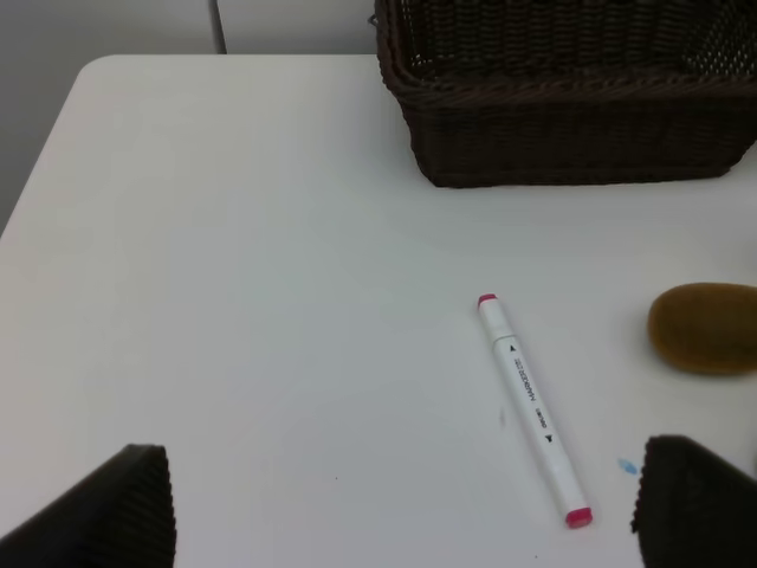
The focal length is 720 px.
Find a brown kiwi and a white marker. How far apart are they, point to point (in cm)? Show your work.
Brown kiwi: at (704, 328), depth: about 42.9 cm
White marker: at (531, 408), depth: about 40.4 cm
Difference across the image: about 11.5 cm
Depth difference = 42.9 - 40.4 = 2.5 cm
Total distance = sqrt(difference across the image^2 + depth difference^2) = sqrt(11.5^2 + 2.5^2) = 11.8 cm
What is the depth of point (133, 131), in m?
0.60
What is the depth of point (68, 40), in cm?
71.9
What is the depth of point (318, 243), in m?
0.52
